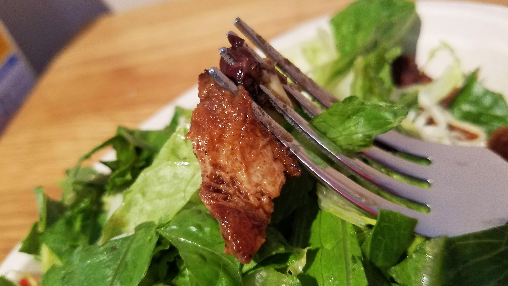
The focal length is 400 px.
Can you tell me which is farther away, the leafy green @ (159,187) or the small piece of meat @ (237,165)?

Farther: the leafy green

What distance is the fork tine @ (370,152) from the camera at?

Maybe 8.0 centimeters.

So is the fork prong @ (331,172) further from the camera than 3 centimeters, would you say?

yes

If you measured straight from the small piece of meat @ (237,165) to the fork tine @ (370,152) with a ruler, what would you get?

Looks like 2.8 centimeters.

